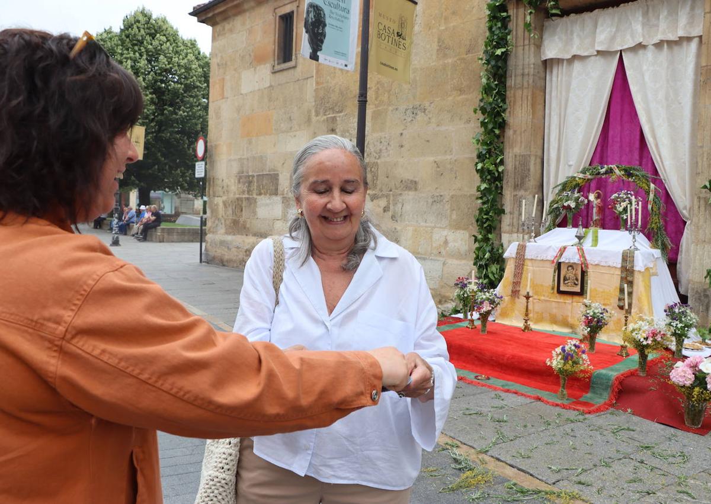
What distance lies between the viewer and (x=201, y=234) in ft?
51.1

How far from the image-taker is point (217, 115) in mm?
14820

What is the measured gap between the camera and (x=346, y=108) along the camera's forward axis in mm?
10781

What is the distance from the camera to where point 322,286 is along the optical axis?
2141mm

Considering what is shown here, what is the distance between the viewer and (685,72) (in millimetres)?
6715

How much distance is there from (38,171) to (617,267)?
6199 mm

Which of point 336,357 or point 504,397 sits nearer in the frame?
point 336,357

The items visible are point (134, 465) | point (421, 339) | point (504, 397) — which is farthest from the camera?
point (504, 397)

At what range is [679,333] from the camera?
17.5ft

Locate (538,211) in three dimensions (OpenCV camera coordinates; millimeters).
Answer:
(2456, -540, 8016)

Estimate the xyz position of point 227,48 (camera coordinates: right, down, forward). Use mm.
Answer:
(-3082, -4896, 14375)

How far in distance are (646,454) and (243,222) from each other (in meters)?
11.1

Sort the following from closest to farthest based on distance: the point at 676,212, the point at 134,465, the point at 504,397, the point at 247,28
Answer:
the point at 134,465 < the point at 504,397 < the point at 676,212 < the point at 247,28

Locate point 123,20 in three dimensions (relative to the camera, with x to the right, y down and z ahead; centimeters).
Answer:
(-1217, -1215, 3139)

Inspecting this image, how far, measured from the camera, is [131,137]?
133 cm

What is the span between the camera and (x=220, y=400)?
104 centimetres

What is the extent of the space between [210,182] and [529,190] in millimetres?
9496

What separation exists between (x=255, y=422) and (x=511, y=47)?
7.78 meters

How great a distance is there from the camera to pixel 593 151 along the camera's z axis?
25.2 ft

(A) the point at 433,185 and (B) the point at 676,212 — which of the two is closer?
(B) the point at 676,212

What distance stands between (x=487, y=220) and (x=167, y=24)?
29302 millimetres

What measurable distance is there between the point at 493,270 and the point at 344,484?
6.38 m

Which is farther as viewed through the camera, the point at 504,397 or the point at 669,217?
the point at 669,217
